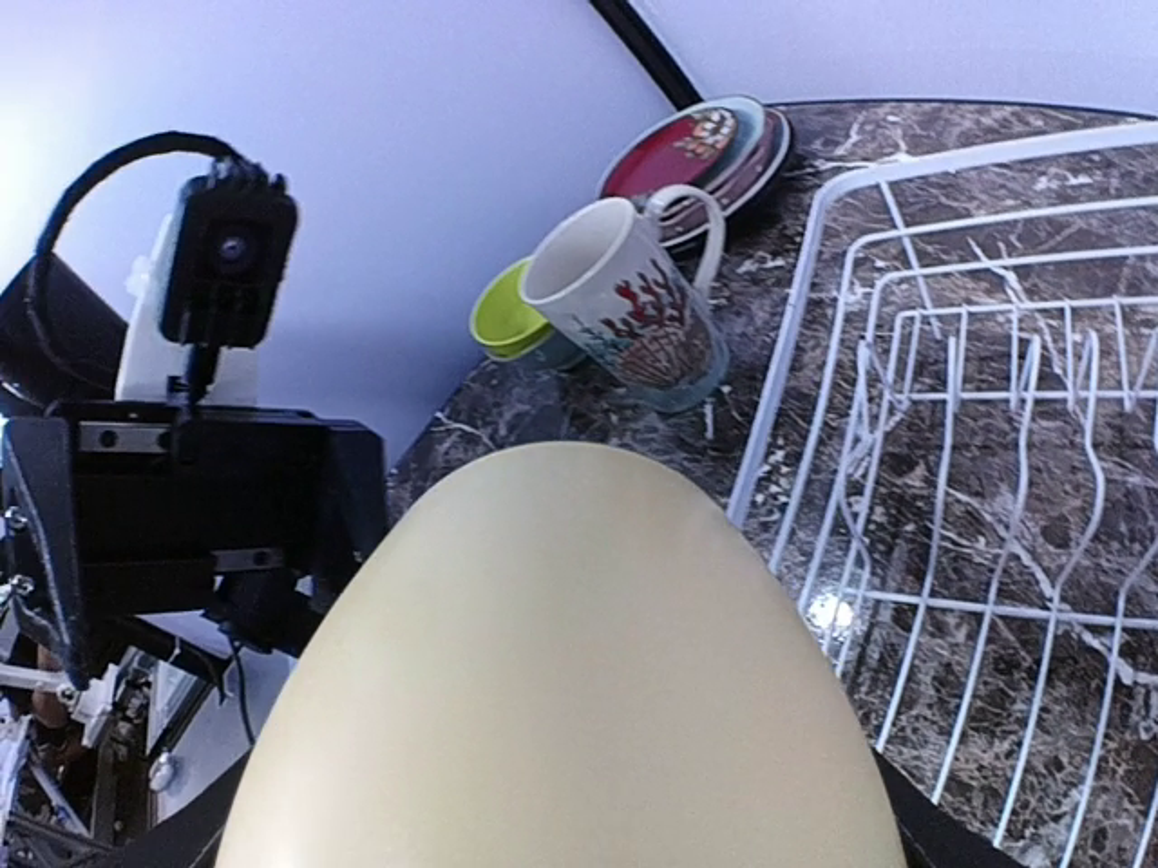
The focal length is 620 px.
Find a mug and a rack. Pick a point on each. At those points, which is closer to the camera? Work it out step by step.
Mug: pixel (601, 279), depth ≈ 35.2 cm
Rack: pixel (959, 534), depth ≈ 25.8 cm
Depths: 25.8 < 35.2
Closer: rack
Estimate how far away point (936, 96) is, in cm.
45.6
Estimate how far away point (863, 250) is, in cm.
40.3
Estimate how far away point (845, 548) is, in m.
0.299
